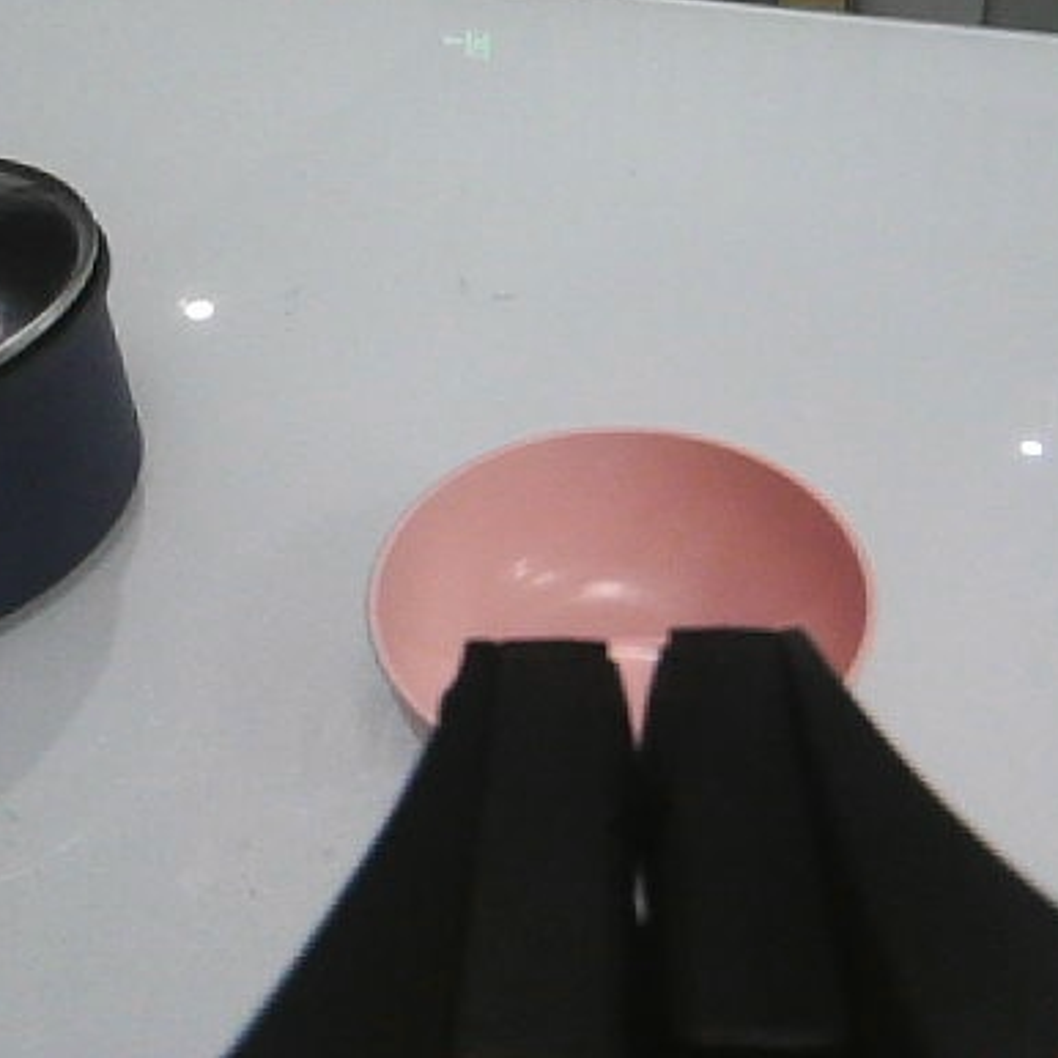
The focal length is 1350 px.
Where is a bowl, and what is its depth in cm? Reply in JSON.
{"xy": [618, 538], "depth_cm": 40.5}
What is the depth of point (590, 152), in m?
0.71
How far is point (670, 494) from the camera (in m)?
0.40
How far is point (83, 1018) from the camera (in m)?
0.32
